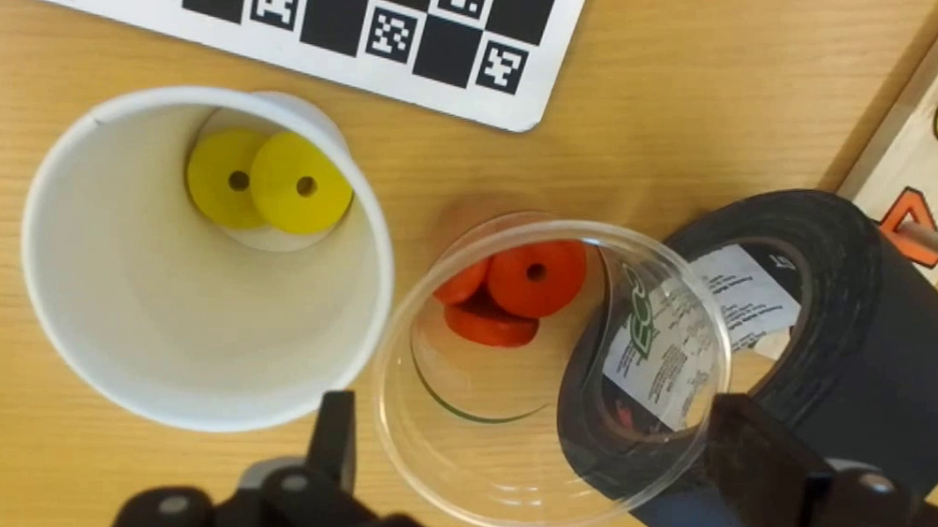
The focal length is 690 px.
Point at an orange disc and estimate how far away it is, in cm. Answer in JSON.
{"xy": [537, 271], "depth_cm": 26.0}
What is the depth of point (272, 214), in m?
0.254
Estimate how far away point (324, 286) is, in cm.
23.7
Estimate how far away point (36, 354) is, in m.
0.296
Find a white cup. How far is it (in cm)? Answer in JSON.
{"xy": [209, 328], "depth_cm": 22.1}
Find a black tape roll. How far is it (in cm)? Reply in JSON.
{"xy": [871, 387], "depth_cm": 17.8}
